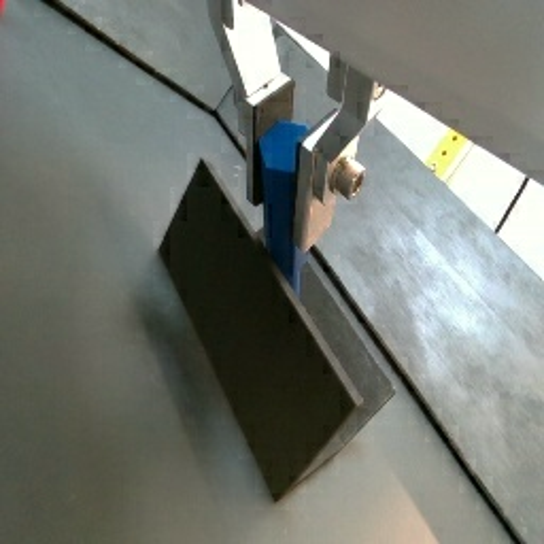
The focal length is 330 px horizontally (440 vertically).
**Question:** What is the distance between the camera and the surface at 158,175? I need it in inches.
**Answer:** 9.9 in.

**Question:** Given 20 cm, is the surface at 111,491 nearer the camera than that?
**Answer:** Yep.

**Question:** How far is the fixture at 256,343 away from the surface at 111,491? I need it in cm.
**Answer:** 6.8 cm.

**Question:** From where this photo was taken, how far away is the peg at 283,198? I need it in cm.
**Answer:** 13.4 cm.

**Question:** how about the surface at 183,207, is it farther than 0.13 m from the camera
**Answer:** Yep.

